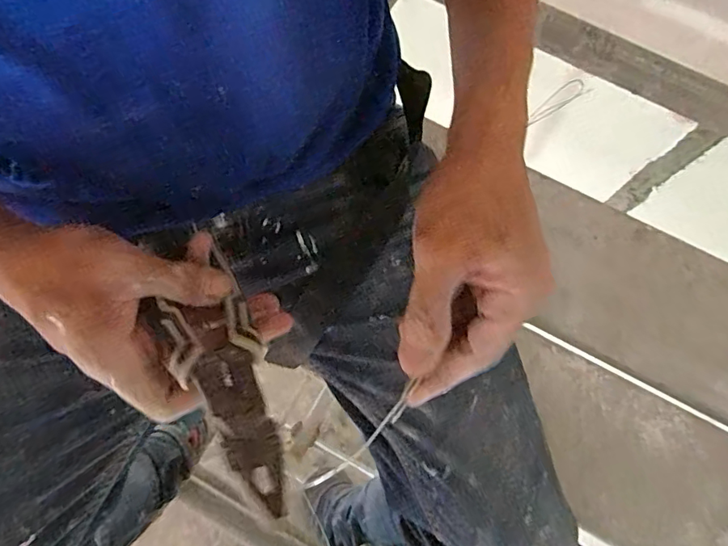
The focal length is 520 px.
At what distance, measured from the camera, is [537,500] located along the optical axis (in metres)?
0.388

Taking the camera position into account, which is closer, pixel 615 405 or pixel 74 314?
pixel 74 314

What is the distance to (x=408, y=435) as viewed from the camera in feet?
1.338

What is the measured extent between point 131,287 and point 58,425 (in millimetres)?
207

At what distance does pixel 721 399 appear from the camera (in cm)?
51.0

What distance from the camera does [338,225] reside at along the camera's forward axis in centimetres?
40.5

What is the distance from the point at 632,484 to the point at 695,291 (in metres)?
0.205

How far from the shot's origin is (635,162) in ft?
3.112

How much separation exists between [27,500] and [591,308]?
523mm

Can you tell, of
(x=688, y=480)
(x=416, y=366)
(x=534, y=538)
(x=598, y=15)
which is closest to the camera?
(x=416, y=366)

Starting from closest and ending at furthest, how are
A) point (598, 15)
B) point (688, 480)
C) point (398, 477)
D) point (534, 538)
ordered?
point (534, 538) → point (398, 477) → point (688, 480) → point (598, 15)

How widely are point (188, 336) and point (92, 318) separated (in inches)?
1.90

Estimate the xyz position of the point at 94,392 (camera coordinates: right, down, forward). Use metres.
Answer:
(-0.216, 0.095, 0.422)

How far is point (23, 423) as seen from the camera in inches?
15.66

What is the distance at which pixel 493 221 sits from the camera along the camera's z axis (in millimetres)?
245

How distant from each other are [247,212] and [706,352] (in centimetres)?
46.7

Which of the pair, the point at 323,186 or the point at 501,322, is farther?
the point at 323,186

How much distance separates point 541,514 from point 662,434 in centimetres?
20.0

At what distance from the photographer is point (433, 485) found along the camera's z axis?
0.407 meters

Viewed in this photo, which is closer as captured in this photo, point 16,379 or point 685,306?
point 16,379

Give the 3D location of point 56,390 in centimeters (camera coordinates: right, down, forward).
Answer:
(-24.0, 9.1, 41.1)

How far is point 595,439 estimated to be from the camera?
0.506 meters

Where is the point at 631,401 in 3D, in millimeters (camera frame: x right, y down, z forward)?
(263, 126, 511)
